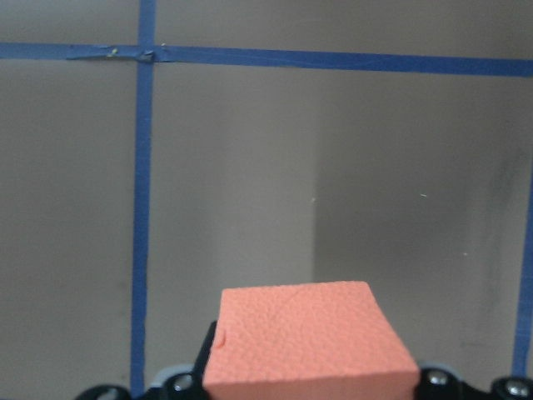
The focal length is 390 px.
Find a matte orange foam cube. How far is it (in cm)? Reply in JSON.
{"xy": [313, 341], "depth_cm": 11.9}
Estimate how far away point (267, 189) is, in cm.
24.0
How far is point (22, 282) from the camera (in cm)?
25.4
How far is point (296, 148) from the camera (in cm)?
23.8
